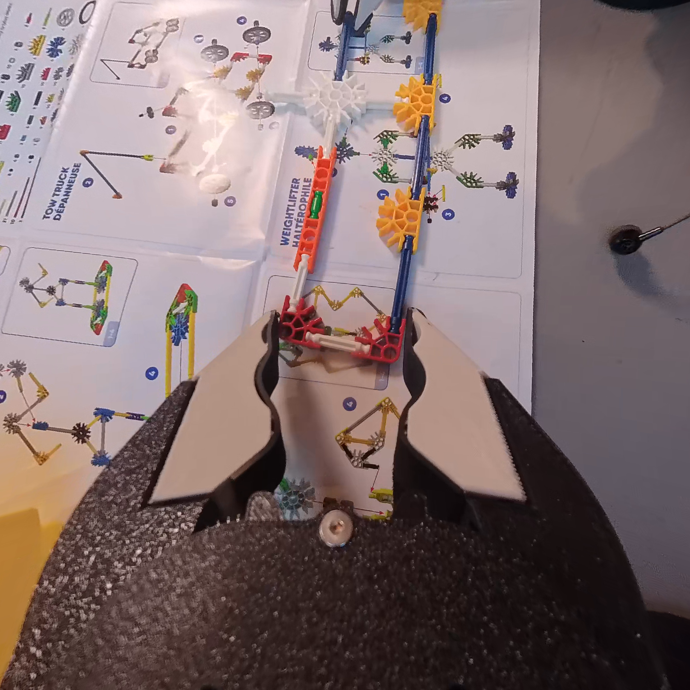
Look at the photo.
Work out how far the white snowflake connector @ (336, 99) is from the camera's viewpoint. ~0.174 m.
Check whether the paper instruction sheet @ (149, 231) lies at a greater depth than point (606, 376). Yes.
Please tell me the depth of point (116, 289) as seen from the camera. ~0.162 m.
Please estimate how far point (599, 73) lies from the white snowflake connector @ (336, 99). ~0.157 m.
